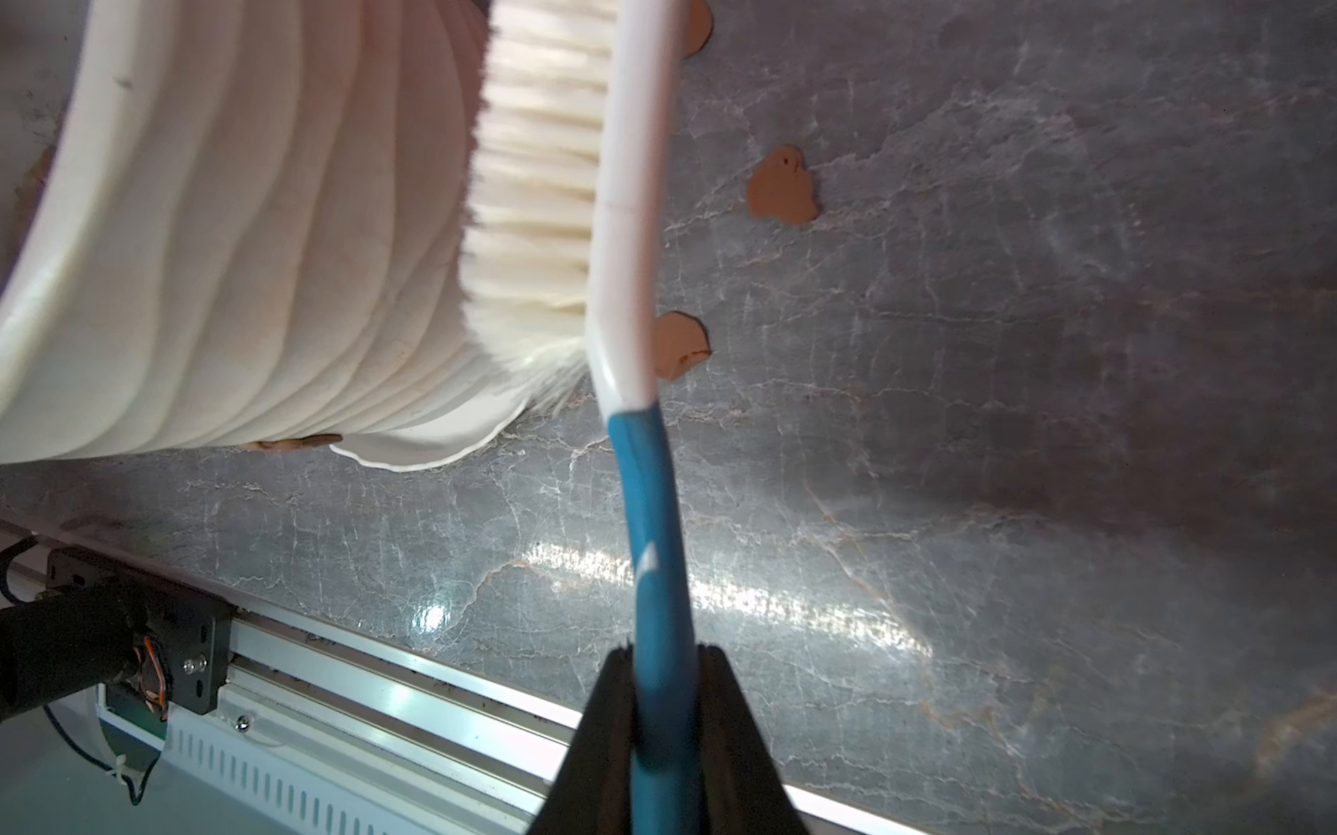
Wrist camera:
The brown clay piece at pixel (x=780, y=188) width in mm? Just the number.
28
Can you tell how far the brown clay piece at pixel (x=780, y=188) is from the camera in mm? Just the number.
207
